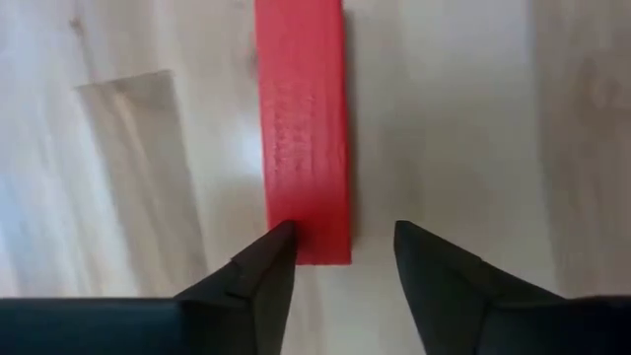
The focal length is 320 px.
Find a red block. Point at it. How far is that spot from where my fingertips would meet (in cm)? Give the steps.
Where the fingertips would meet: at (348, 236), depth ~ 11.0 cm
Red block: at (299, 24), depth ~ 9.7 cm
Forward = object depth - fingertip depth = 9.7 - 11.0 = -1.3 cm
Right of the fingertips ~ -1.6 cm
Down from the fingertips ~ -6.7 cm
Distance = sqrt(forward**2 + right**2 + down**2) = sqrt((-1.3)**2 + (-1.6)**2 + (-6.7)**2) = 7.0 cm
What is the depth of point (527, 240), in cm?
11.9
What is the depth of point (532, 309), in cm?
4.8
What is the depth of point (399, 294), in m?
0.126
